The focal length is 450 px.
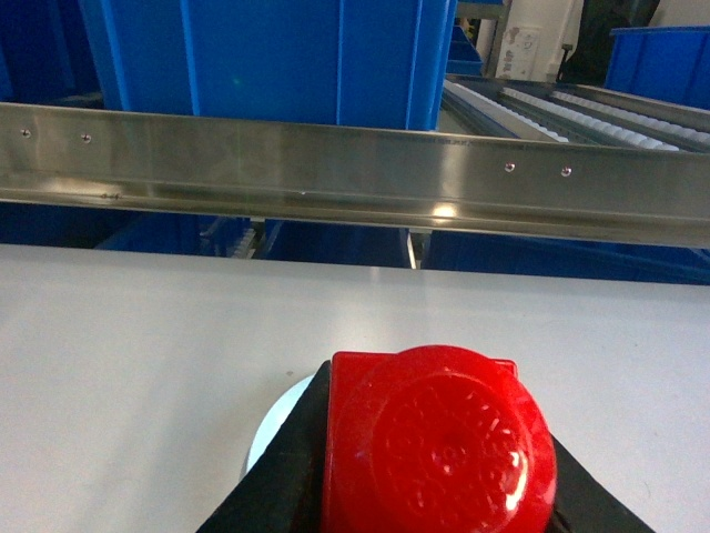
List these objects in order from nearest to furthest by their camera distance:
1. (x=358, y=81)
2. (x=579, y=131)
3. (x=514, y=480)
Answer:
(x=514, y=480) < (x=358, y=81) < (x=579, y=131)

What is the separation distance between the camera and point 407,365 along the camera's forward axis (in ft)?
0.226

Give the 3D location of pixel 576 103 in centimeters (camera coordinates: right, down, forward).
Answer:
(51.2, -41.4, 106.9)

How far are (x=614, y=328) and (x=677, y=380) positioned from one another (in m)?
0.078

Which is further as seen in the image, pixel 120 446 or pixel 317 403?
pixel 120 446

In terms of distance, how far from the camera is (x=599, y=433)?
0.387 m

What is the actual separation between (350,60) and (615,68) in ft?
3.433

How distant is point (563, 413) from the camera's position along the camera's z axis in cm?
40.0

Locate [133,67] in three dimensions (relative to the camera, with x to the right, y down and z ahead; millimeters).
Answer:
(-207, -188, 399)

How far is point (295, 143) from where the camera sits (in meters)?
0.420

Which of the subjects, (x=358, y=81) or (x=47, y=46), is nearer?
(x=358, y=81)

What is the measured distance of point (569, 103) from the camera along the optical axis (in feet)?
3.564

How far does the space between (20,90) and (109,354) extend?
291mm

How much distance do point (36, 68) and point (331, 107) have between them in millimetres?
330

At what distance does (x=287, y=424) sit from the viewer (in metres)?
0.072

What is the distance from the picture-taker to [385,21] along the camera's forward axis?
0.378m

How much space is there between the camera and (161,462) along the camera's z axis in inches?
13.29
